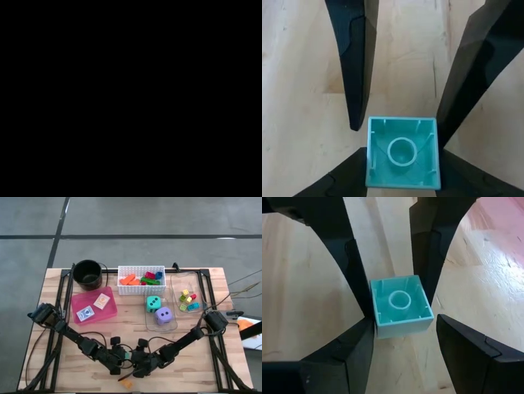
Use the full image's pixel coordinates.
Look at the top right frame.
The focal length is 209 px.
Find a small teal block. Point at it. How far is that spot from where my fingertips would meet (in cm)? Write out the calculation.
Where the fingertips would meet: pixel (401, 155), depth ≈ 11.0 cm
Small teal block: pixel (403, 153), depth ≈ 9.3 cm
Ahead = object depth - fingertip depth = 9.3 - 11.0 = -1.7 cm
Right of the fingertips ≈ 0.0 cm
Down from the fingertips ≈ -0.3 cm
Distance = √(ahead² + right² + down²) = √((-1.7)² + 0.0² + (-0.3)²) = 1.7 cm
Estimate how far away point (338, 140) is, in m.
0.130
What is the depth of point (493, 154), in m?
0.125
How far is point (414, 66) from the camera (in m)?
0.154
